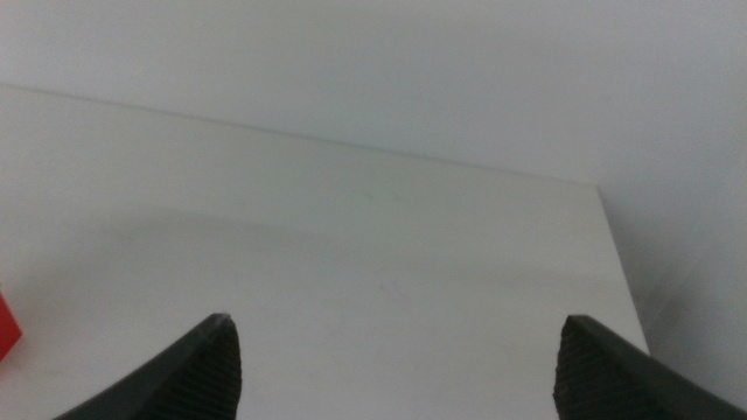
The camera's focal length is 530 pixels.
**What distance along the pointing axis separates the jaws from the red cube?
A: 8.5 inches
B: 4.2 inches**
A

**Would you say the red cube is left or right of the gripper?
A: right
B: left**
B

